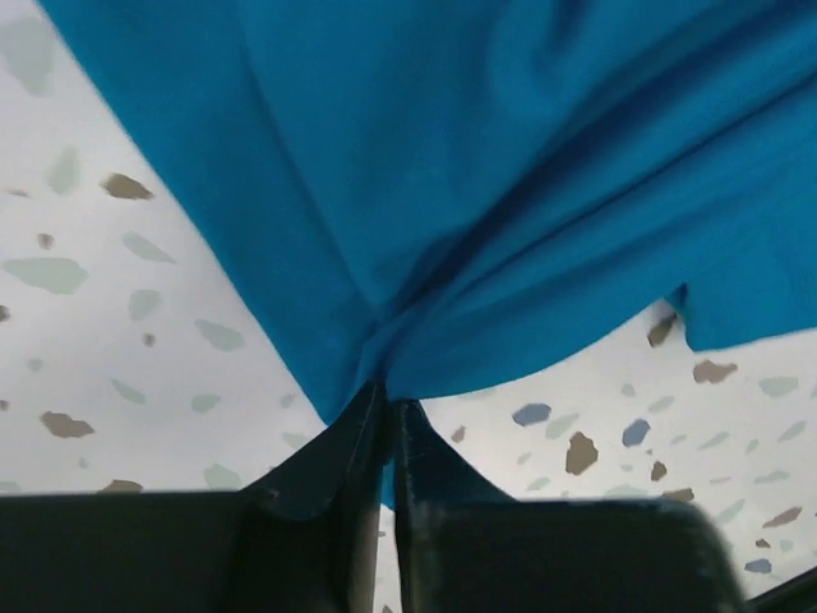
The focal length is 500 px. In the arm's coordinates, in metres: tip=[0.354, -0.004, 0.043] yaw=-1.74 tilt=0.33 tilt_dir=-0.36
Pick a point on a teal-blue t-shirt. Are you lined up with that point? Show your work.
Teal-blue t-shirt: at (441, 190)
Spot straight below the gripper: (387, 358)
Gap right in the image ≈ 0.018 m
Gap up in the image ≈ 0.052 m
Image right, in the arm's axes = (cos(yaw), sin(yaw)) = (cos(-1.74), sin(-1.74)) = (-0.168, -0.986)
Image up, in the arm's axes = (-sin(yaw), cos(yaw)) = (0.986, -0.168)
Move = gap right * image right + gap up * image up = 0.018 * (-0.168, -0.986) + 0.052 * (0.986, -0.168) = (0.048, -0.026) m
New position = tip + move = (0.354, -0.004) + (0.048, -0.026) = (0.402, -0.030) m
Length of the move = sqrt(0.048^2 + (-0.026)^2) = 0.055 m
Lined up (within 0.02 m)? 0.055 >= 0.02, so no
